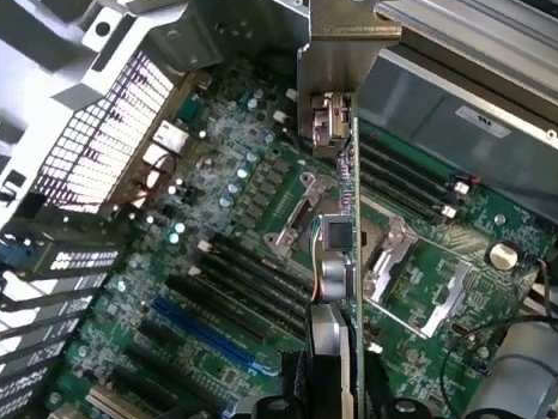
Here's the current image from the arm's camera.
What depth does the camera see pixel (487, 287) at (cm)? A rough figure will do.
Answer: 35
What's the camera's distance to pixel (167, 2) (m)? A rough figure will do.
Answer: 0.25
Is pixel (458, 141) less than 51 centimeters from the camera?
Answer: yes
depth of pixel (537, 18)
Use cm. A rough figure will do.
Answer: 39
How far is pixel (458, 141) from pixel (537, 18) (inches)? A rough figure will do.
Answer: 7
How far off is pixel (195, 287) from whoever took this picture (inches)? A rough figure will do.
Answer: 15
